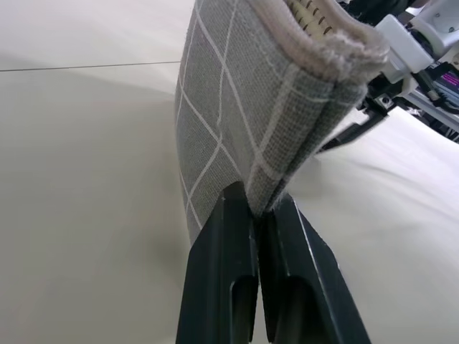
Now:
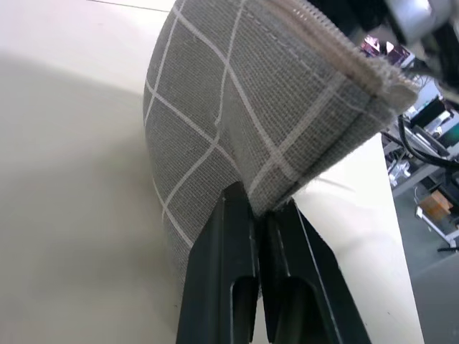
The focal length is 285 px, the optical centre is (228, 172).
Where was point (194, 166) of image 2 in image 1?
moved
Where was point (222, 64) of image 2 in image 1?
moved
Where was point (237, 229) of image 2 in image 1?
on the gripper
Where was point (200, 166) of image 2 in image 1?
moved
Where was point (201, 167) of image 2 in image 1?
moved
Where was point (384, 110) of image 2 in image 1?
on the gripper
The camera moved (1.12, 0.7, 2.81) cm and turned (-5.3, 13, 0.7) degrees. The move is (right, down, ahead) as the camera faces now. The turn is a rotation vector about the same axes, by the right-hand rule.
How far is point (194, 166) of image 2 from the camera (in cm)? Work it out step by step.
Match in image 1: it moved, so can't triangulate
Depth ~ 11.1 cm
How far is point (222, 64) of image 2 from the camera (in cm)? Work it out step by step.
Match in image 1: it moved, so can't triangulate
Depth ~ 9.5 cm
